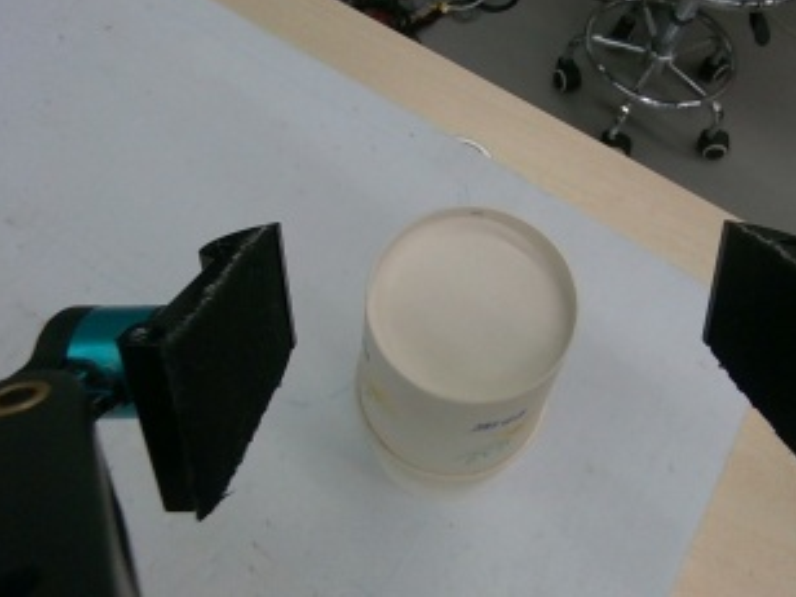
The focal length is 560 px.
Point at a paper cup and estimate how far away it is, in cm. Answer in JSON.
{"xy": [471, 290], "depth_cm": 14.2}
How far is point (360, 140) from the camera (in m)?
0.375
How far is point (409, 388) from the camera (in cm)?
13.3
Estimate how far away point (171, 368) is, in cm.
7.0
